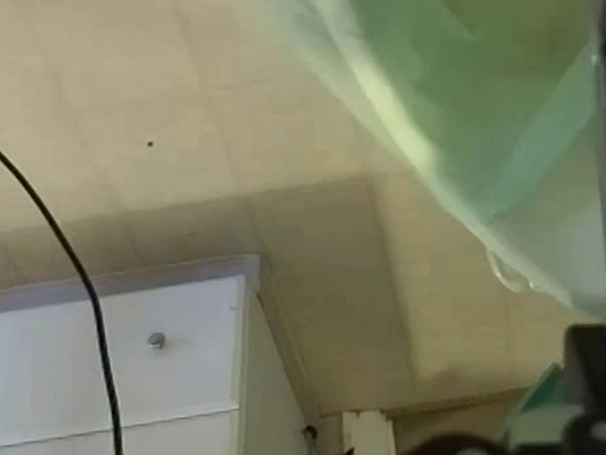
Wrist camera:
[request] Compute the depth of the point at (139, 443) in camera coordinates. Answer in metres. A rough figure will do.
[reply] 1.60 metres.
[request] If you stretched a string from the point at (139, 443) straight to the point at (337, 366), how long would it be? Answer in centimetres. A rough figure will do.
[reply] That's roughly 72 centimetres.
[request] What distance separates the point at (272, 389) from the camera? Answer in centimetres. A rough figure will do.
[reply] It's roughly 187 centimetres from the lens.
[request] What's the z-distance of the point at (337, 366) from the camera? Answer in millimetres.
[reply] It's roughly 2235 millimetres from the lens.
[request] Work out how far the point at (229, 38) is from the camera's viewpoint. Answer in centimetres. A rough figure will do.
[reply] The depth is 163 centimetres.
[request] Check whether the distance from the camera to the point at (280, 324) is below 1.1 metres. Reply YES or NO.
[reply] NO
